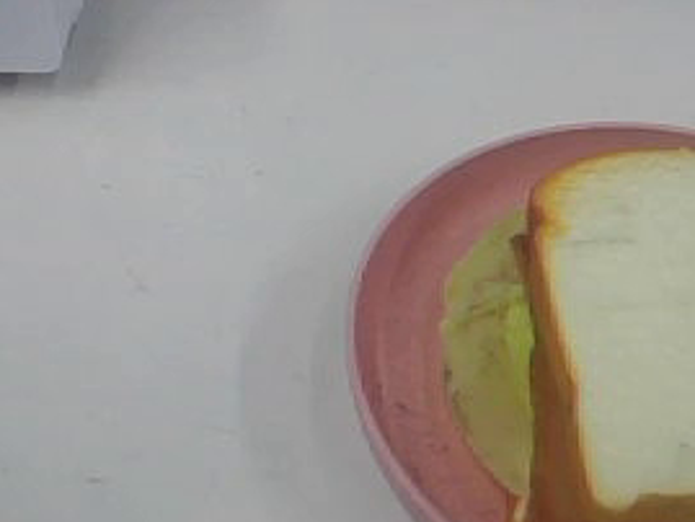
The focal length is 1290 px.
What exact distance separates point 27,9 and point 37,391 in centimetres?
15.1

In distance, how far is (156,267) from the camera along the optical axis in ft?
1.550

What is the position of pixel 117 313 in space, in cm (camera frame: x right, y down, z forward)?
(-8.1, 1.9, 45.8)

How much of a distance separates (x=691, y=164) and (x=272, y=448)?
0.561ft

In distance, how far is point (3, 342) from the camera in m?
0.448

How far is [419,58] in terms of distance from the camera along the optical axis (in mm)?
554

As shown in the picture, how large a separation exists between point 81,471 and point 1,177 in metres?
0.141

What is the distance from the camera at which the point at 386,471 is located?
15.37 inches

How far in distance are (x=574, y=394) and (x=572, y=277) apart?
0.044 meters

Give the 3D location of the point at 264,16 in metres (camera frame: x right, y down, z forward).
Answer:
(-0.036, -0.108, 0.571)

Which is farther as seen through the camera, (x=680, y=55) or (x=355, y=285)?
(x=680, y=55)

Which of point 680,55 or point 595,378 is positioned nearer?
point 595,378

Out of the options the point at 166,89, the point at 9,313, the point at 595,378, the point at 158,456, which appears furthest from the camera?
the point at 166,89

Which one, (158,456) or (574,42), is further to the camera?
(574,42)

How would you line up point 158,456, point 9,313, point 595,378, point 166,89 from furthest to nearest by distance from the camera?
point 166,89
point 9,313
point 158,456
point 595,378

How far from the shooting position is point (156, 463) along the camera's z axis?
0.417 metres

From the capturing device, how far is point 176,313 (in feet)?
1.503

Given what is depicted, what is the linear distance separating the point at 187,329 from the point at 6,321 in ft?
0.207

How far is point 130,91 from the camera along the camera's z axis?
1.757ft

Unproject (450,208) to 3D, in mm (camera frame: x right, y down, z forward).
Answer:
(38, -19, 467)

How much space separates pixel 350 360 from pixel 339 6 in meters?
0.218

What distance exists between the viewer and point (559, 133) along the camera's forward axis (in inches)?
18.87

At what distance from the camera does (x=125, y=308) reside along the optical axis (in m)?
0.459
